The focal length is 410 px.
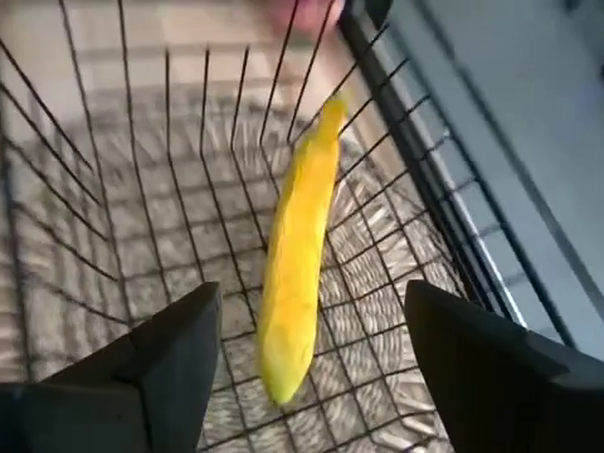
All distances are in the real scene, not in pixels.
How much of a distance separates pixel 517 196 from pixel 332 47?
4.900 feet

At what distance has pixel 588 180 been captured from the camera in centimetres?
183.7

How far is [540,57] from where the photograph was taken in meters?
2.13

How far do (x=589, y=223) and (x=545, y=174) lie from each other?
0.865 ft

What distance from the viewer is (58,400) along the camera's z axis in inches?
1.49

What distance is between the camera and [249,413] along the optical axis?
0.25 m

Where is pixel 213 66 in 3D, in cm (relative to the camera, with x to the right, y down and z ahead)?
(-7.9, -14.3, 35.8)

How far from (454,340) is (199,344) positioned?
0.05 metres

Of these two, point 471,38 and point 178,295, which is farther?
point 471,38

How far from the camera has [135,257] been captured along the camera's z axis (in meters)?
0.27

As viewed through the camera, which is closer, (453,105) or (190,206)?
(190,206)

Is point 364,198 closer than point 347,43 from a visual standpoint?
Yes

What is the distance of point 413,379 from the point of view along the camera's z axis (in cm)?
29.3

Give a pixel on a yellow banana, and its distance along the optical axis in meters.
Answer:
[298,239], 0.235 meters

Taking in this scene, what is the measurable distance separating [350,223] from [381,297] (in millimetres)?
63

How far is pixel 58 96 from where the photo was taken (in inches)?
11.93

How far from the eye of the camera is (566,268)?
1.58m

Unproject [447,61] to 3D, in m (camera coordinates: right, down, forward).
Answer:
(0.662, -0.757, 1.883)
